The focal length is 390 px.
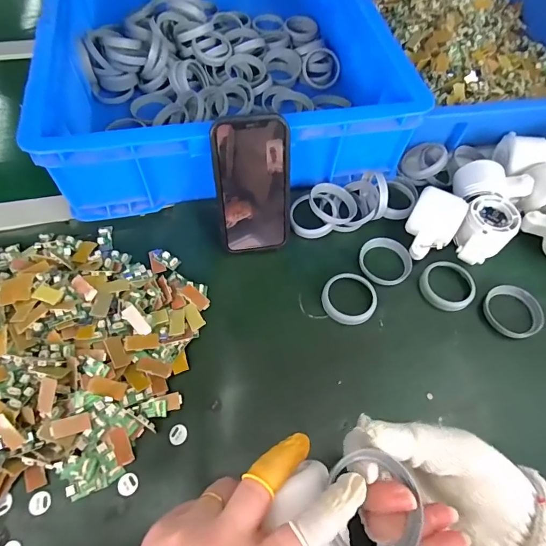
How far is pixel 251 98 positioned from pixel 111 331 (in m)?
0.375

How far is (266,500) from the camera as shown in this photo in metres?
0.213

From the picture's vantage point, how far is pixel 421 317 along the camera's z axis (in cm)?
42.8

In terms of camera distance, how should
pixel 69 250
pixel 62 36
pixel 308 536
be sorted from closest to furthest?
pixel 308 536 < pixel 69 250 < pixel 62 36

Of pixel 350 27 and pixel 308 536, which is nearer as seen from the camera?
pixel 308 536

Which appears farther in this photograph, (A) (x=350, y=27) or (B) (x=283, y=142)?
(A) (x=350, y=27)

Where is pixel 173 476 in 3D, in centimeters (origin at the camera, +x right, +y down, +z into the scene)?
(-8.6, 17.6, 34.1)

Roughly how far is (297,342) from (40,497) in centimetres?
26.1

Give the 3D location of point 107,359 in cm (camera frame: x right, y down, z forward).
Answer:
(-15.5, 8.1, 36.8)

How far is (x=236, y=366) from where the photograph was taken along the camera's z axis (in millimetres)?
386

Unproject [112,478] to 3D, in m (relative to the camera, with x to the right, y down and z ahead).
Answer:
(-0.137, 0.176, 0.336)

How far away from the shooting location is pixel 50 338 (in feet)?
1.221

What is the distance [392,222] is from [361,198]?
0.053 meters

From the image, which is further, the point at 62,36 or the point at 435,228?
the point at 62,36

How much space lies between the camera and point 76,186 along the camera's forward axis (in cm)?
43.3

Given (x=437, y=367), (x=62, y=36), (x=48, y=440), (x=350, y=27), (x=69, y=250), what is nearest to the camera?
(x=48, y=440)

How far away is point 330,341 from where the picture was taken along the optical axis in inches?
16.17

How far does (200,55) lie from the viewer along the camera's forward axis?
58.6cm

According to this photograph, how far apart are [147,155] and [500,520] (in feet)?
1.364

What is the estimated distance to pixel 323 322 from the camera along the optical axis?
1.382 feet

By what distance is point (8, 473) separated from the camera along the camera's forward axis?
1.078 ft

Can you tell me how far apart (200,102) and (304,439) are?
0.450 meters

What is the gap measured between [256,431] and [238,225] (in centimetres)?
21.4
